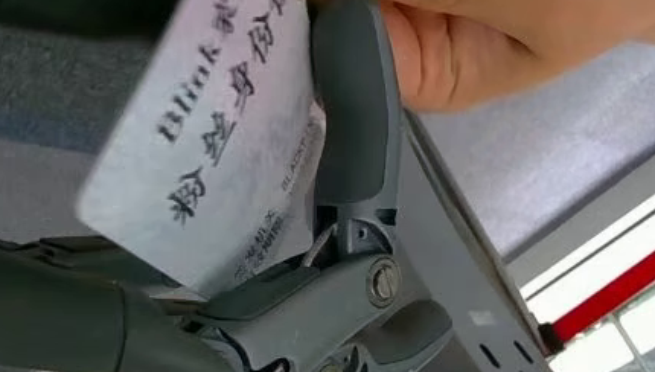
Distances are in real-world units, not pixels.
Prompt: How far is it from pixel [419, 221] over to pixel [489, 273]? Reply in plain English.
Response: The Euclidean distance from pixel [419, 221] to pixel [489, 273] measures 0.21 m.

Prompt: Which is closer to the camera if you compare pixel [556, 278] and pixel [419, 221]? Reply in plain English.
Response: Between pixel [419, 221] and pixel [556, 278], the nearer to the camera turns out to be pixel [419, 221].

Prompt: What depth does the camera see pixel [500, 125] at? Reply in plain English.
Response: The distance from the camera to pixel [500, 125] is 2.50 m.

